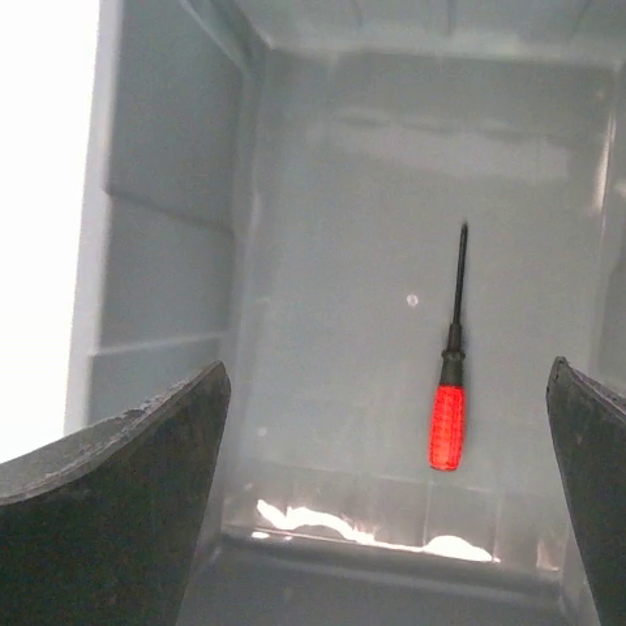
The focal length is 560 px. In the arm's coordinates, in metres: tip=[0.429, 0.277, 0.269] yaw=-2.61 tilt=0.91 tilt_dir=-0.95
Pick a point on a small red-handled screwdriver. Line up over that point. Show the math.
Small red-handled screwdriver: pixel (446, 423)
Spot straight below the gripper: (427, 343)
Offset right in the picture ≈ 0.014 m
Offset up in the picture ≈ -0.053 m
Picture right, in the arm's axes = (cos(yaw), sin(yaw)) = (cos(-2.61), sin(-2.61)) = (-0.862, -0.507)
Picture up, in the arm's axes = (-sin(yaw), cos(yaw)) = (0.507, -0.862)
Move = offset right * picture right + offset up * picture up = 0.014 * (-0.862, -0.507) + (-0.053) * (0.507, -0.862) = (-0.039, 0.039) m
Goal = tip + move = (0.429, 0.277) + (-0.039, 0.039) = (0.390, 0.316) m
Distance to move = sqrt((-0.039)^2 + 0.039^2) = 0.055 m
Lined up to begin with (within 0.02 m)? 0.055 >= 0.02, so no
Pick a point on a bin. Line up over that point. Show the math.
Bin: pixel (320, 127)
Spot straight below the gripper: (427, 343)
Offset right in the picture ≈ -0.076 m
Offset up in the picture ≈ 0.154 m
Picture right, in the arm's axes = (cos(yaw), sin(yaw)) = (cos(-2.61), sin(-2.61)) = (-0.862, -0.507)
Picture up, in the arm's axes = (-sin(yaw), cos(yaw)) = (0.507, -0.862)
Move = offset right * picture right + offset up * picture up = -0.076 * (-0.862, -0.507) + 0.154 * (0.507, -0.862) = (0.144, -0.094) m
Goal = tip + move = (0.429, 0.277) + (0.144, -0.094) = (0.573, 0.183) m
Distance to move = sqrt(0.144^2 + (-0.094)^2) = 0.172 m
Lined up to begin with (within 0.02 m)? 0.172 >= 0.02, so no
